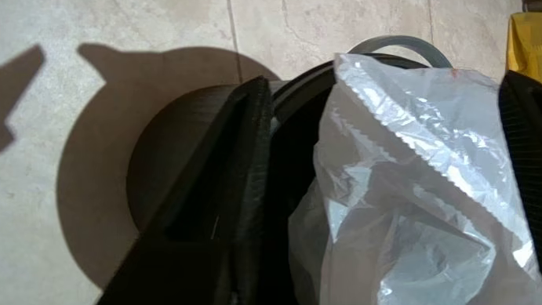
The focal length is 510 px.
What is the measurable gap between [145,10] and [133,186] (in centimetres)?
17.6

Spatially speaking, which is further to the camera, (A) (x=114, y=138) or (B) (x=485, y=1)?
(B) (x=485, y=1)

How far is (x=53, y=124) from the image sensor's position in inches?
19.81

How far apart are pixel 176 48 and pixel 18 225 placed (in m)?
0.221

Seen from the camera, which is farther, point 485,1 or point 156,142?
point 485,1

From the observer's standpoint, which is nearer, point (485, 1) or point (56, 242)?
point (56, 242)

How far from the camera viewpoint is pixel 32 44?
483 millimetres

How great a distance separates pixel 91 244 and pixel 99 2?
234 millimetres

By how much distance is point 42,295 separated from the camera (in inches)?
20.39

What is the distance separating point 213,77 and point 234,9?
7.8 centimetres

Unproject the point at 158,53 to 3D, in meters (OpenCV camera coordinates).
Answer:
(-0.115, -0.103, 0.543)

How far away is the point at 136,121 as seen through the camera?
1.783 feet

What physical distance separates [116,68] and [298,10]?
212mm

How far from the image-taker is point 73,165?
0.519 metres

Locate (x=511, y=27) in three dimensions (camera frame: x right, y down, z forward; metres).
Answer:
(0.387, -0.203, 0.779)

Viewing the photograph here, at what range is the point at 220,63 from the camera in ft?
1.869

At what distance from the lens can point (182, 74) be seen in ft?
1.830

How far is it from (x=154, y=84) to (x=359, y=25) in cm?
26.5

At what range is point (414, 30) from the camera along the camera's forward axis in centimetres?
68.7

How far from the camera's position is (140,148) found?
0.533 meters

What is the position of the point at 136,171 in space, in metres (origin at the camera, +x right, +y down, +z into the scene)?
(-0.129, 0.017, 0.522)
